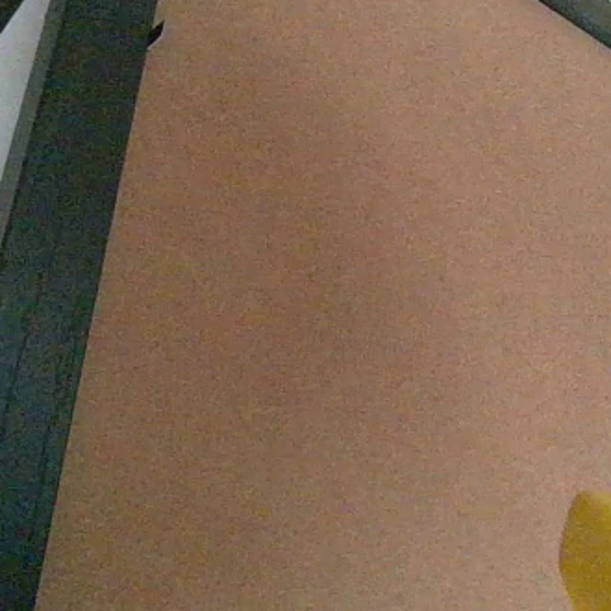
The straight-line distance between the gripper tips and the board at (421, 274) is 8.6 centimetres.
